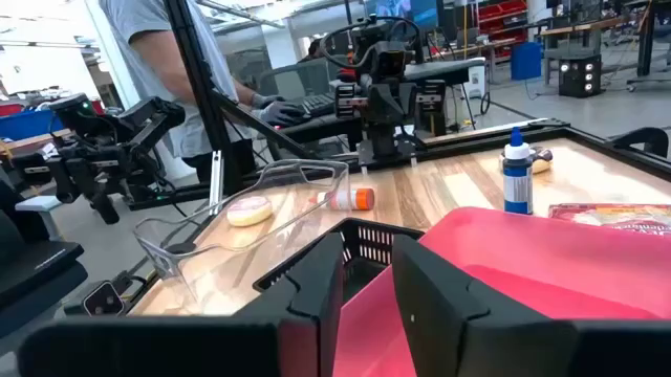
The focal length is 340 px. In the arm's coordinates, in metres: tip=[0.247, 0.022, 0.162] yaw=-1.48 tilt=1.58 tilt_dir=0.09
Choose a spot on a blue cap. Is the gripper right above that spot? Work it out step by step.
Blue cap: at (516, 139)
Spot straight below the gripper: below the picture
Error right in the picture ~ 0.170 m
Error up in the picture ~ 0.252 m
Picture right, in the arm's axes = (cos(yaw), sin(yaw)) = (cos(-1.48), sin(-1.48)) = (0.091, -0.996)
Picture up, in the arm's axes = (-sin(yaw), cos(yaw)) = (0.996, 0.091)
Move = error right * picture right + error up * picture up = 0.170 * (0.091, -0.996) + 0.252 * (0.996, 0.091) = (0.266, -0.146) m
Target = tip + move = (0.247, 0.022) + (0.266, -0.146) = (0.513, -0.124) m
Distance to move = sqrt(0.266**2 + (-0.146)**2) = 0.303 m
Lined up (within 0.02 m)? 0.303 >= 0.02, so no
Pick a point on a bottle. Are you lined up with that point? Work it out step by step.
Bottle: at (518, 161)
Spot straight below the gripper: below the picture
Error right in the picture ~ 0.165 m
Error up in the picture ~ 0.240 m
Picture right, in the arm's axes = (cos(yaw), sin(yaw)) = (cos(-1.48), sin(-1.48)) = (0.091, -0.996)
Picture up, in the arm's axes = (-sin(yaw), cos(yaw)) = (0.996, 0.091)
Move = error right * picture right + error up * picture up = 0.165 * (0.091, -0.996) + 0.240 * (0.996, 0.091) = (0.254, -0.143) m
Target = tip + move = (0.247, 0.022) + (0.254, -0.143) = (0.501, -0.121) m
Distance to move = sqrt(0.254**2 + (-0.143)**2) = 0.291 m
Lined up (within 0.02 m)? 0.291 >= 0.02, so no
